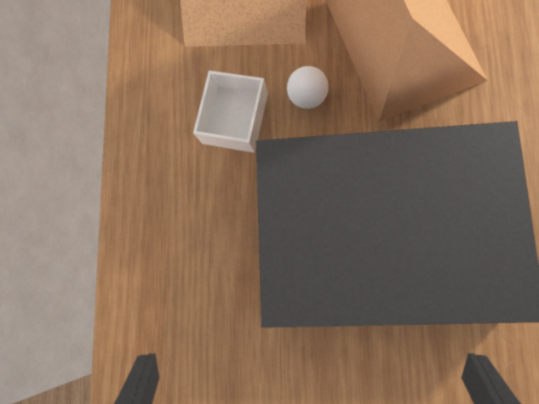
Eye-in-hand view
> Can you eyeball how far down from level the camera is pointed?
77°
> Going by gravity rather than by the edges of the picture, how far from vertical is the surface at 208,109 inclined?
1°
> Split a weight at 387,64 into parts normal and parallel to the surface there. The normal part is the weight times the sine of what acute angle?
0°
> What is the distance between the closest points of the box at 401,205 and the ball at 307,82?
0.05 metres
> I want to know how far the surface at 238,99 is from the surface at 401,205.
0.20 metres
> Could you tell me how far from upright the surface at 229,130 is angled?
90°
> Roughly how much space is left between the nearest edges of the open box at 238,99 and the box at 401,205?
0.02 metres
